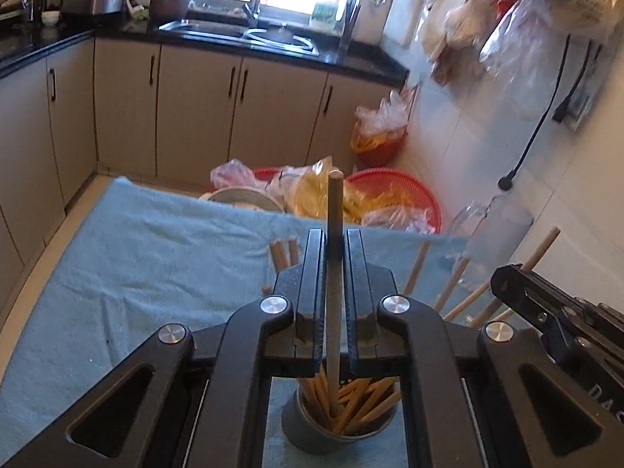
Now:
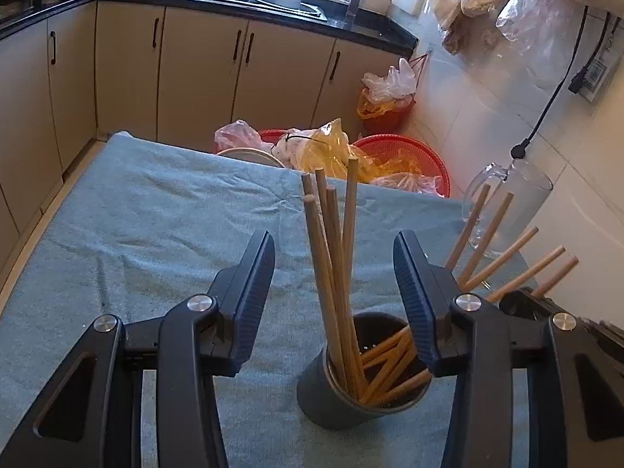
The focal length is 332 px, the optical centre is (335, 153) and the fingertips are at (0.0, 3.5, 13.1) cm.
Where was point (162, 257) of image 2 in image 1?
[160, 299]
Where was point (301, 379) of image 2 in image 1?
[284, 410]
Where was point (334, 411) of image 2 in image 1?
[311, 439]
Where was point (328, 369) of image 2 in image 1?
[301, 405]
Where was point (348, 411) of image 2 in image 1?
[323, 439]
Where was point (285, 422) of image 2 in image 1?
[270, 446]
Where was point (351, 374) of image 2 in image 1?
[326, 407]
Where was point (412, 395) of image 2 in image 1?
[380, 421]
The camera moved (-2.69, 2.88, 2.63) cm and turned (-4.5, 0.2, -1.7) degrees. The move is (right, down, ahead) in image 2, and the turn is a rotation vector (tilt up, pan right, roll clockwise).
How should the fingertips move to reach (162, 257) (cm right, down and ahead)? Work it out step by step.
Same point in image 1: (160, 299)
Lens distortion: too large to triangulate
Estimated depth: about 30.9 cm
Right of the camera: about -18.5 cm
Down from the camera: about 11.1 cm
Offset = (right, down, depth) - fingertips = (-18.5, 11.1, 30.9) - (0.0, 3.5, 13.1) = (-18.5, 7.6, 17.8) cm
If I closed now, would that point be between the fingertips? no
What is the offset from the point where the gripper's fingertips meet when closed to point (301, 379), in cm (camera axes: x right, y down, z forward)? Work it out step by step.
Same point in image 1: (284, 410)
Lens distortion: too large to triangulate
Estimated depth: about 23.2 cm
Right of the camera: about -2.8 cm
Down from the camera: about 19.2 cm
Offset = (right, down, depth) - fingertips = (-2.8, 19.2, 23.2) - (0.0, 3.5, 13.1) = (-2.8, 15.7, 10.1) cm
If I closed now, would that point be between the fingertips? no
